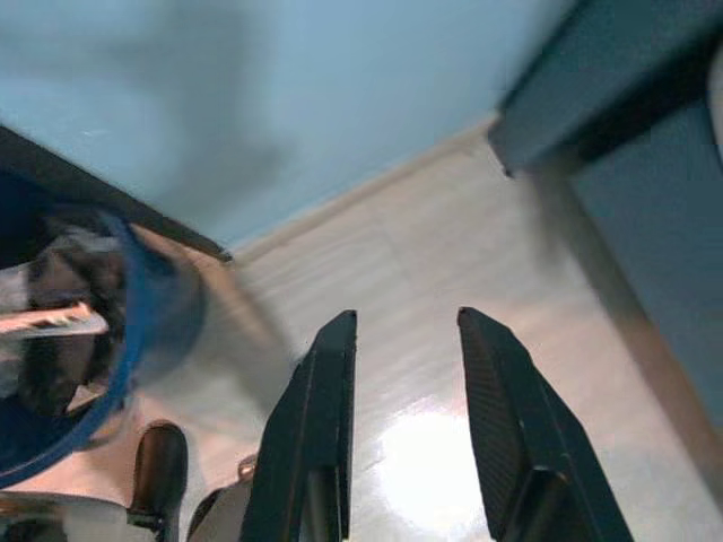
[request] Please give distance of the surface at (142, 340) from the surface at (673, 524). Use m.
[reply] Approximately 0.738 m.
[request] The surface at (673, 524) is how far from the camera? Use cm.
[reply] It's roughly 64.9 cm from the lens.
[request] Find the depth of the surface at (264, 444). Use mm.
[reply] Somewhere near 74 mm.
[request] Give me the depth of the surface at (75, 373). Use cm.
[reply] That's 50.7 cm.
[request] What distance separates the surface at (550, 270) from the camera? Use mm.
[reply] Around 680 mm.
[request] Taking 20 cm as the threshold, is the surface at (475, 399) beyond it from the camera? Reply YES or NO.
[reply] NO
